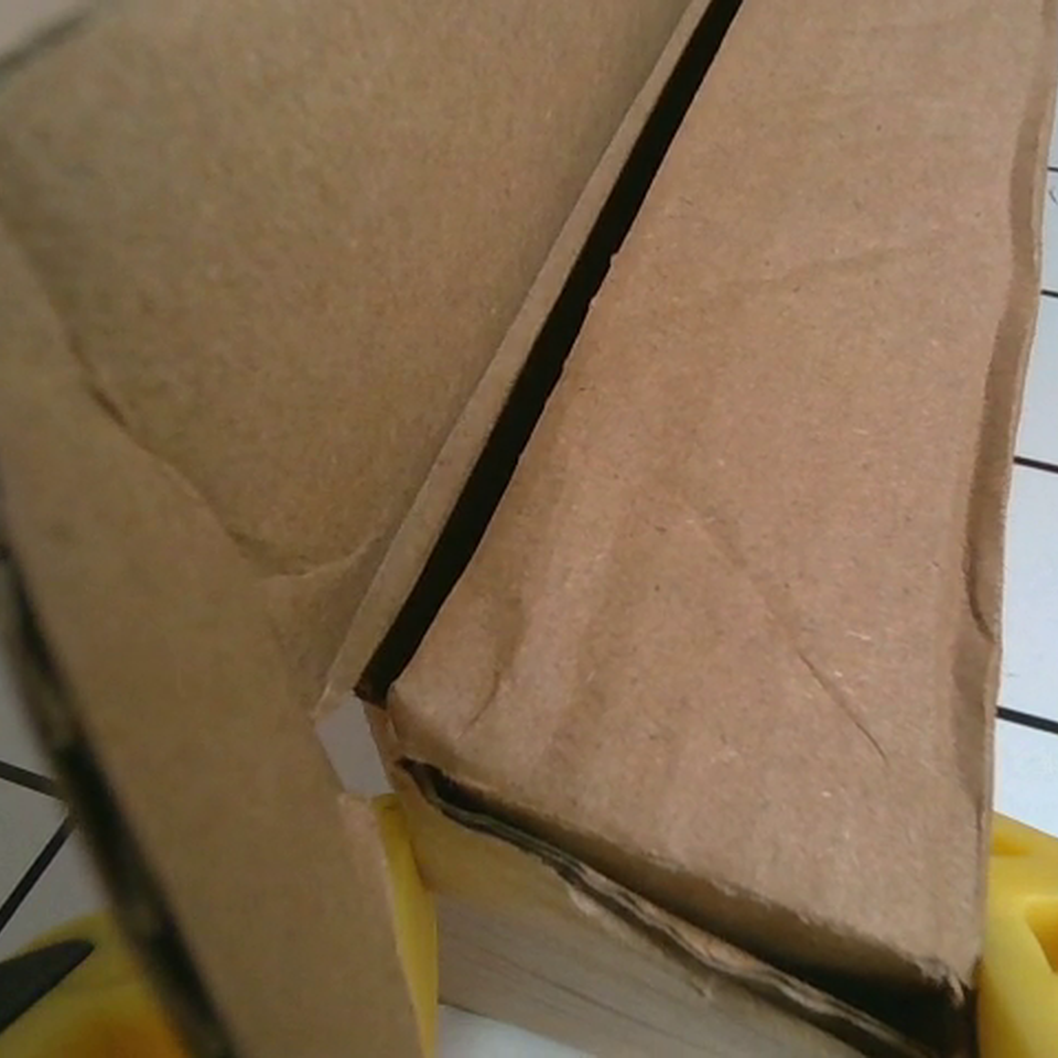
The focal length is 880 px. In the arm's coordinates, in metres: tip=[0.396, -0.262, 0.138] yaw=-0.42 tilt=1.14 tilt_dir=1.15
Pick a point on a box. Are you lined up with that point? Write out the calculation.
Box: pixel (783, 554)
Spot straight below the gripper: (659, 851)
Offset right in the image ~ 0.012 m
Offset up in the image ~ 0.017 m
Image right, in the arm's axes = (cos(yaw), sin(yaw)) = (cos(-0.42), sin(-0.42)) = (0.913, -0.408)
Image up, in the arm's axes = (-sin(yaw), cos(yaw)) = (0.408, 0.913)
Move = offset right * image right + offset up * image up = 0.012 * (0.913, -0.408) + 0.017 * (0.408, 0.913) = (0.018, 0.011) m
Goal = tip + move = (0.396, -0.262) + (0.018, 0.011) = (0.414, -0.251) m
Distance to move = sqrt(0.018**2 + 0.011**2) = 0.021 m
Lined up (within 0.02 m)? 0.021 >= 0.02, so no
